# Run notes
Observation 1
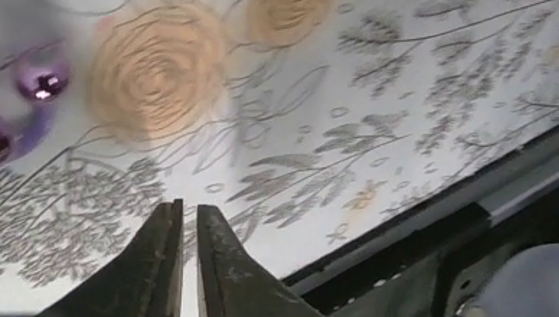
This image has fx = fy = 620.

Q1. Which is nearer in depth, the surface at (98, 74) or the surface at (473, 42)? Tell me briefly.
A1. The surface at (98, 74), it seems.

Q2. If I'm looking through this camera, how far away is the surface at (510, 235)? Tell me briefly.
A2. Close to 32.1 cm.

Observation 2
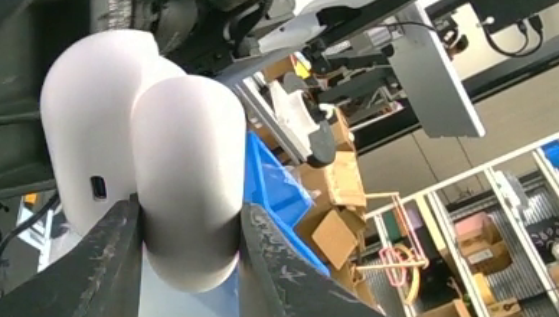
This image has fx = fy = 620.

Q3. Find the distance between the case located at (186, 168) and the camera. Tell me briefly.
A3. The camera is 12.3 cm from the case located at (186, 168).

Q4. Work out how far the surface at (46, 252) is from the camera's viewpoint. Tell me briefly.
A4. Close to 55.5 cm.

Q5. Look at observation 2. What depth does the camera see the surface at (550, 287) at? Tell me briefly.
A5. It's about 393.6 cm away.

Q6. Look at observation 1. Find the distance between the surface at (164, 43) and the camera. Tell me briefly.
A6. Estimated at 15.1 cm.

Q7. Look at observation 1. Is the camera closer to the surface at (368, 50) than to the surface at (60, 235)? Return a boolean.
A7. false

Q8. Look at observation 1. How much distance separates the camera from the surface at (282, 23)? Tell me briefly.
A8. 17.0 cm.

